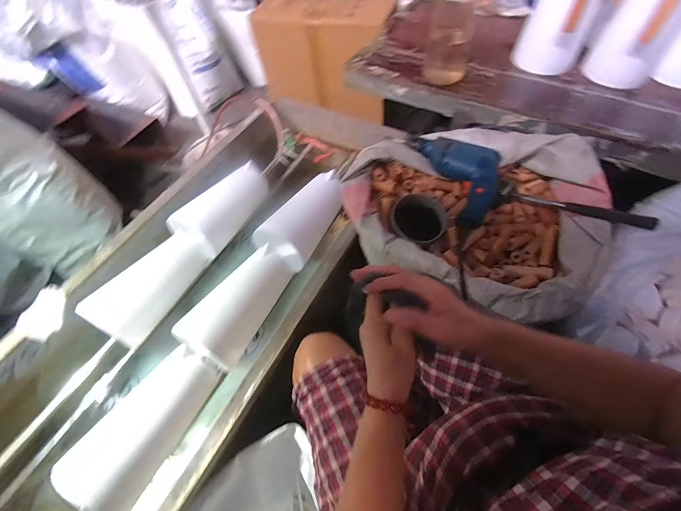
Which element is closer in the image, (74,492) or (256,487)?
(74,492)

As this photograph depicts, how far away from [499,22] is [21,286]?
5.220 ft

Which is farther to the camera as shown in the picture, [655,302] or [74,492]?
[655,302]

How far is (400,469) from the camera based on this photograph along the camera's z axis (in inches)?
13.50

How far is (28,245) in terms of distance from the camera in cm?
92.9

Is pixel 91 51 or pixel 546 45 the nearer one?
pixel 546 45

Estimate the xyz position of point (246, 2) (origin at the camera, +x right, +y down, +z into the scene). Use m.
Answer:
(-0.458, -1.229, 1.577)

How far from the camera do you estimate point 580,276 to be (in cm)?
51.1

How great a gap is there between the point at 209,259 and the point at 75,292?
24.8cm

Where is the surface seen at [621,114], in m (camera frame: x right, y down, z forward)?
(0.562, -0.282, 0.649)

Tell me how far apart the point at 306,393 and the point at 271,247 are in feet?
1.006

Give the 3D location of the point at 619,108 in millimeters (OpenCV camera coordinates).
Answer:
(568, -299, 660)

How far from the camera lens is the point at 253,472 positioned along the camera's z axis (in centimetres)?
54.6

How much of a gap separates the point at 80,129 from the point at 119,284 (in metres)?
1.063

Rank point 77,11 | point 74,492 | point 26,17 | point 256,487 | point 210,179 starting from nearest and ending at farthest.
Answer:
point 74,492 < point 256,487 < point 210,179 < point 26,17 < point 77,11

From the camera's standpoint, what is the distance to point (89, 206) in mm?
1030

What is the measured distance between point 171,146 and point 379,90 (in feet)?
3.811

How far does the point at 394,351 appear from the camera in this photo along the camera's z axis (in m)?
0.329

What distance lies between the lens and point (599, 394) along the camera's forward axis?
0.330 m

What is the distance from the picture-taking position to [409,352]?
1.084ft

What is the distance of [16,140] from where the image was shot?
2.943 ft

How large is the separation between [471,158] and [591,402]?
0.480m

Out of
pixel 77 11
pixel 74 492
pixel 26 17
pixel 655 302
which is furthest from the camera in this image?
pixel 77 11
